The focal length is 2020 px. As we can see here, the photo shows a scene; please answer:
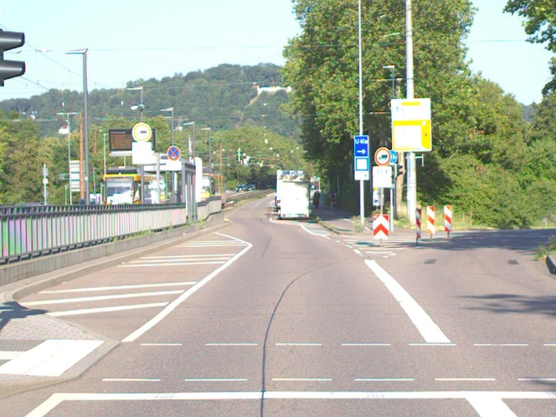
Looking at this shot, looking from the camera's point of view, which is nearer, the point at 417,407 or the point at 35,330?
the point at 417,407

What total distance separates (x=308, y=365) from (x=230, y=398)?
294 centimetres

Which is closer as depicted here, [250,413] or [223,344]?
[250,413]

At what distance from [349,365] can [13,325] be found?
5.57 meters

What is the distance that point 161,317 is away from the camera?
26.0 metres

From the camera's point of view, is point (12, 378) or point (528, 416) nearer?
point (528, 416)

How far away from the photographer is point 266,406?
14983 millimetres

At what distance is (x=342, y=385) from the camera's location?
1650 cm

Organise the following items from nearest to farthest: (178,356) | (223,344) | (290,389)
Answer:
1. (290,389)
2. (178,356)
3. (223,344)

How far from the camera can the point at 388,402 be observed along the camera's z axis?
1515cm

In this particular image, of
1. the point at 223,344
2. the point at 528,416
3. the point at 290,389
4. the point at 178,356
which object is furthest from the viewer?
the point at 223,344

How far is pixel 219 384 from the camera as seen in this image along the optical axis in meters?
16.6

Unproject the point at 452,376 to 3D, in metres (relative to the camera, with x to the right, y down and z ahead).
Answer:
(1.51, 1.44, 17.43)

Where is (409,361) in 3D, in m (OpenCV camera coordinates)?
(1.22, 1.42, 18.79)

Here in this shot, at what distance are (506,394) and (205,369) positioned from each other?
342cm

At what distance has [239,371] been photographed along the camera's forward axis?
17862 millimetres

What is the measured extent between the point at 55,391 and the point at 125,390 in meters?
0.55

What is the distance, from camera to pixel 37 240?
35524 mm

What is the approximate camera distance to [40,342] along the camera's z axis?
66.7 ft

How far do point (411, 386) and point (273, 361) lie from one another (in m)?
2.59

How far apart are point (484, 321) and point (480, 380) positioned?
7.91m

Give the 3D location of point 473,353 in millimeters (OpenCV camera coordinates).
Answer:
(1929, 1418, 19842)

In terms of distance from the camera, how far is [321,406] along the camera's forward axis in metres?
14.9
